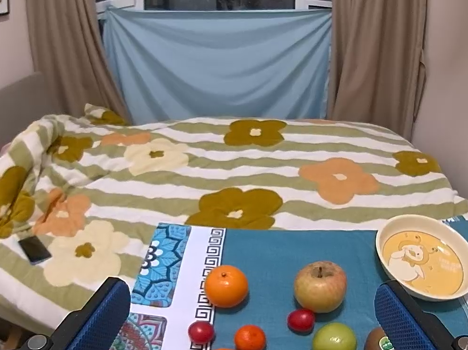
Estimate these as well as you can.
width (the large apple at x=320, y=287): 3 inches
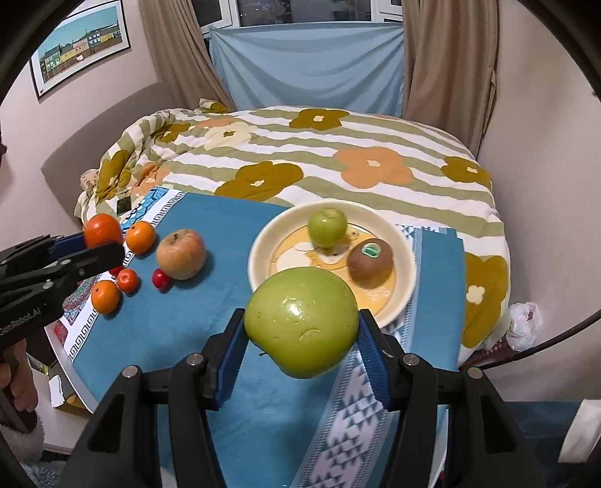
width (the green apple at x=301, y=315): 2 inches
